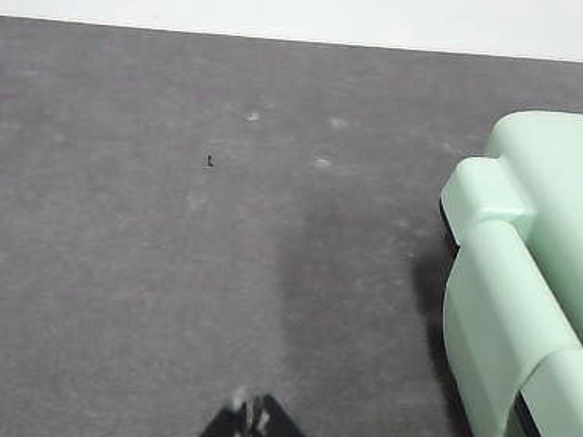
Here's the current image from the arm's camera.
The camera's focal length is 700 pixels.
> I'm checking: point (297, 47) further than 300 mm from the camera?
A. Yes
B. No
A.
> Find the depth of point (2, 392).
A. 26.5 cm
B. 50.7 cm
A.
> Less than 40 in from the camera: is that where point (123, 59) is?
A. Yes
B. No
A.
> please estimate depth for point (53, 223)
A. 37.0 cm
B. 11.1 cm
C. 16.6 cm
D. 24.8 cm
A.
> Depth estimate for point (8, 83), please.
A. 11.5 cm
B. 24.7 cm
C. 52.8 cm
C.
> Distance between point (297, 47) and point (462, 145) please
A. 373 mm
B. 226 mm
B.
